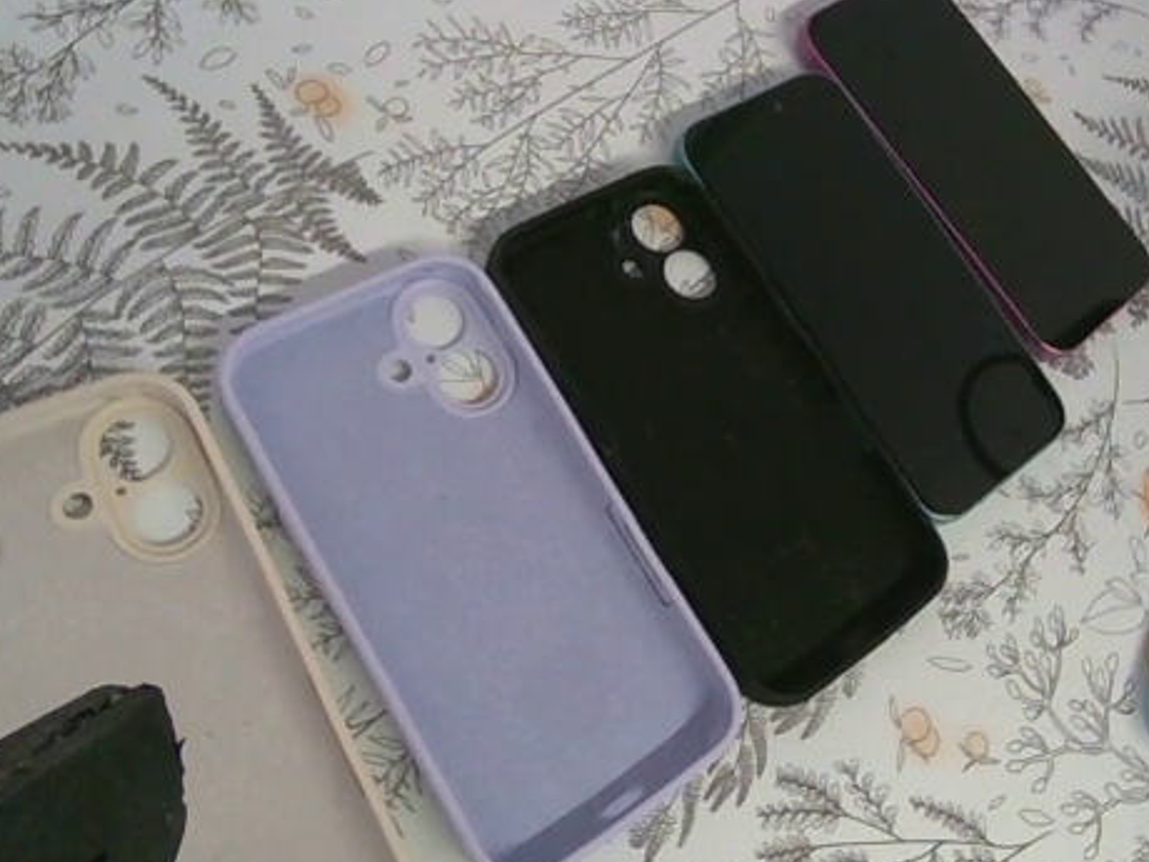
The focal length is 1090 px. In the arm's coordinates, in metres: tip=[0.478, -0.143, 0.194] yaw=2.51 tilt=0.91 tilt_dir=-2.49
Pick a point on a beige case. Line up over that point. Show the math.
Beige case: pixel (18, 608)
Where the gripper would land: (422, 811)
Error right in the image ≈ -0.093 m
Error up in the image ≈ 0.040 m
Image right, in the arm's axes = (cos(yaw), sin(yaw)) = (cos(2.51), sin(2.51)) = (-0.807, 0.590)
Image up, in the arm's axes = (-sin(yaw), cos(yaw)) = (-0.590, -0.807)
Move = error right · image right + error up · image up = -0.093 · (-0.807, 0.590) + 0.040 · (-0.590, -0.807) = (0.051, -0.087) m
Goal = tip + move = (0.478, -0.143) + (0.051, -0.087) = (0.529, -0.230) m
Distance to move = √(0.051² + (-0.087)²) = 0.101 m
Lined up before moving (within 0.02 m)? 0.101 ≥ 0.02, so no
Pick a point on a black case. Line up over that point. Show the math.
Black case: pixel (790, 533)
Where the gripper would land: (422, 811)
Error right in the image ≈ 0.096 m
Error up in the image ≈ 0.074 m
Image right, in the arm's axes = (cos(yaw), sin(yaw)) = (cos(2.51), sin(2.51)) = (-0.807, 0.590)
Image up, in the arm's axes = (-sin(yaw), cos(yaw)) = (-0.590, -0.807)
Move = error right · image right + error up · image up = 0.096 · (-0.807, 0.590) + 0.074 · (-0.590, -0.807) = (-0.121, -0.003) m
Goal = tip + move = (0.478, -0.143) + (-0.121, -0.003) = (0.357, -0.146) m
Distance to move = √((-0.121)² + (-0.003)²) = 0.121 m
Lined up before moving (within 0.02 m)? 0.121 ≥ 0.02, so no
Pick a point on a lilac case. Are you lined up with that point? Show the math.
Lilac case: pixel (525, 633)
Where the gripper would land: (422, 811)
Error right in the image ≈ 0.022 m
Error up in the image ≈ 0.042 m
Image right, in the arm's axes = (cos(yaw), sin(yaw)) = (cos(2.51), sin(2.51)) = (-0.807, 0.590)
Image up, in the arm's axes = (-sin(yaw), cos(yaw)) = (-0.590, -0.807)
Move = error right · image right + error up · image up = 0.022 · (-0.807, 0.590) + 0.042 · (-0.590, -0.807) = (-0.043, -0.021) m
Goal = tip + move = (0.478, -0.143) + (-0.043, -0.021) = (0.435, -0.164) m
Distance to move = √((-0.043)² + (-0.021)²) = 0.048 m
Lined up (within 0.02 m)? 0.048 ≥ 0.02, so no
